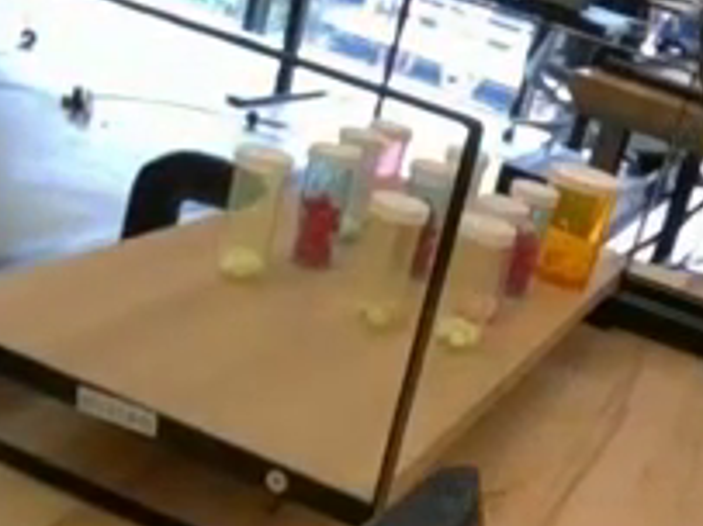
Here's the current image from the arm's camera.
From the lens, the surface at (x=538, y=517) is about 49.3 centimeters away.
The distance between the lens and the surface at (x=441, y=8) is 358.0 centimeters.
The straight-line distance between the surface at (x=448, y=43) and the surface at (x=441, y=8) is 10.9 centimeters.
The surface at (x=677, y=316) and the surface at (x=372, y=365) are 33.8 centimeters apart.
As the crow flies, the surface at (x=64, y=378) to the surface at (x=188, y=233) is 17.4 centimeters.
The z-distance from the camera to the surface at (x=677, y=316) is 75.7 centimeters.
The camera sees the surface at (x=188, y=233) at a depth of 59.7 centimeters.
